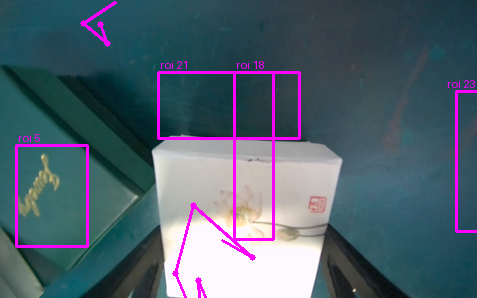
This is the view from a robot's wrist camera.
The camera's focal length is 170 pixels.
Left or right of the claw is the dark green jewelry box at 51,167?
Left.

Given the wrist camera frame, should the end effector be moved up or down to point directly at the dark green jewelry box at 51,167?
Up.

